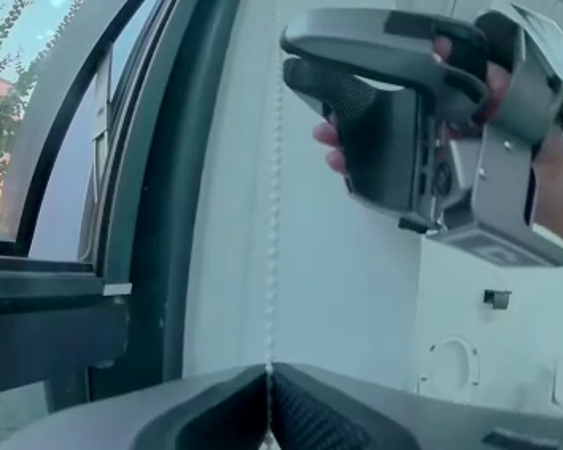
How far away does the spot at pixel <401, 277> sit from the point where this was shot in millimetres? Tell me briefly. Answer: The camera is 201 mm from the spot at pixel <401, 277>.
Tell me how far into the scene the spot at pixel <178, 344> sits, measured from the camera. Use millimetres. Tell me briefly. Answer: Maybe 224 mm.
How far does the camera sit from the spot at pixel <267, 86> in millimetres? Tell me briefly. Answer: The camera is 271 mm from the spot at pixel <267, 86>.
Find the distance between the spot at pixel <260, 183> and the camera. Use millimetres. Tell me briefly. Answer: I'd say 250 mm.
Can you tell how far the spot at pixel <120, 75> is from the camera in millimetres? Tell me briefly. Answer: Somewhere near 279 mm.
